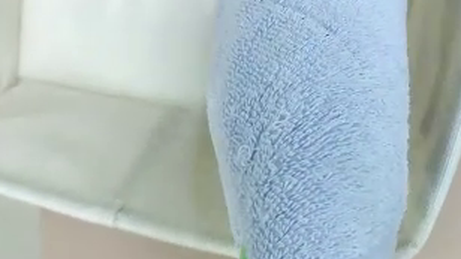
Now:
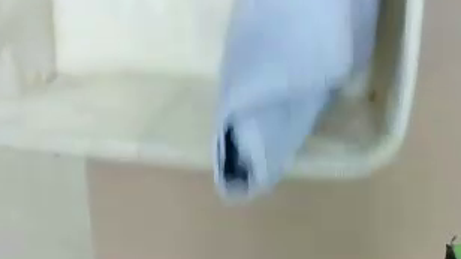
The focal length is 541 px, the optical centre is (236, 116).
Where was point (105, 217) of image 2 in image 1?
[57, 236]
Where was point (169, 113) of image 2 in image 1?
[151, 156]
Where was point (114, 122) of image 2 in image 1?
[88, 163]
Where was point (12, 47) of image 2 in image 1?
out of view
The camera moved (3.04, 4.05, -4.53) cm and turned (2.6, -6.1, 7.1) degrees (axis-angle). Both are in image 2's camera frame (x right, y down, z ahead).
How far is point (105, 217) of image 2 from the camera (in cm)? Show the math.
Match in image 1: (57, 236)
Lens distortion: too large to triangulate
Depth ≈ 47.1 cm
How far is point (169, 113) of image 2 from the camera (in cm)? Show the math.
Match in image 1: (151, 156)
Lens distortion: small
Corrected for the turn = (151, 156) rotated by (-2.6, 6.1, -7.1) degrees = (216, 187)
Parallax in y = 187 − 113 = 74 px
Pixels from centre = 187 − 116 = 71 px
Depth = (focal length × move down − pixels from centre × move ahead) / parallax = (541 × 4.05 − 71 × (-4.53)) / 74 = (2191.05 − (-321.63)) / 74 = 2512.68 / 74 = 34.0 cm
